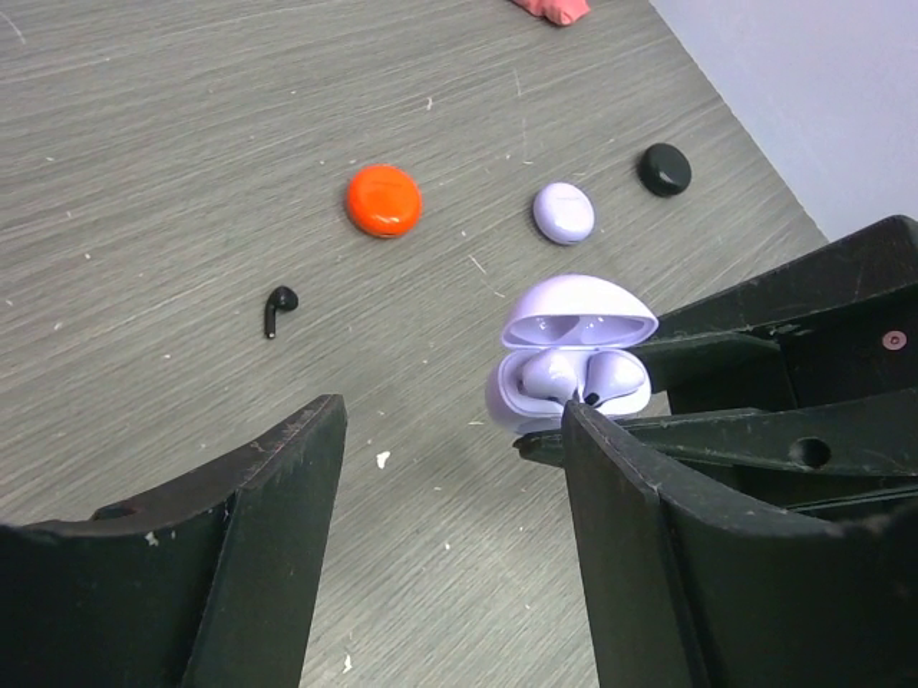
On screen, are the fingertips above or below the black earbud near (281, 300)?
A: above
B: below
B
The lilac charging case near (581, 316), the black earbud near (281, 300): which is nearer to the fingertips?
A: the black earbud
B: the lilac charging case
B
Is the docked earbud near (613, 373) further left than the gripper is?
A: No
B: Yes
A
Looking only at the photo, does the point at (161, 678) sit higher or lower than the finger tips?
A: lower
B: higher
A
